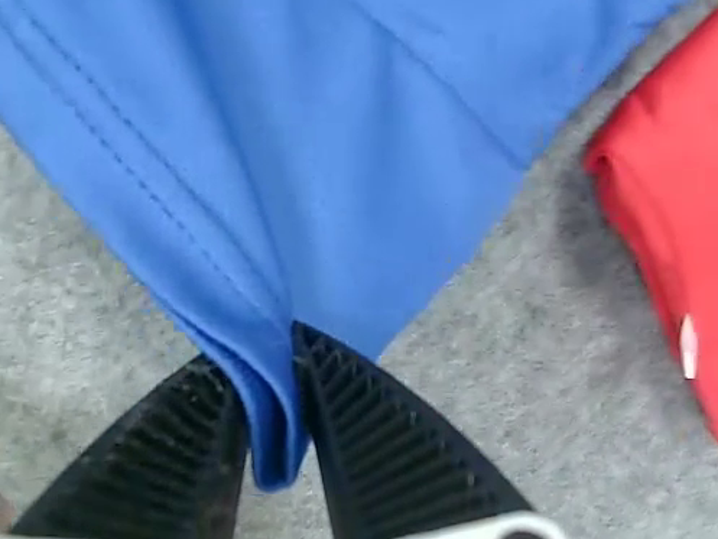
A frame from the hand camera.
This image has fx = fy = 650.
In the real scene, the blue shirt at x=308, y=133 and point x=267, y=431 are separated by 3 in, point to point.
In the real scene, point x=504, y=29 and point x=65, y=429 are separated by 7 in, point to point.
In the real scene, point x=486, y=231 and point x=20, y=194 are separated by 5 in, point to point.
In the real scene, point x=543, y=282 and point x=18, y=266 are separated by 6 in, point to point.
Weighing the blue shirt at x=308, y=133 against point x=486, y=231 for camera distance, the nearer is the blue shirt at x=308, y=133.
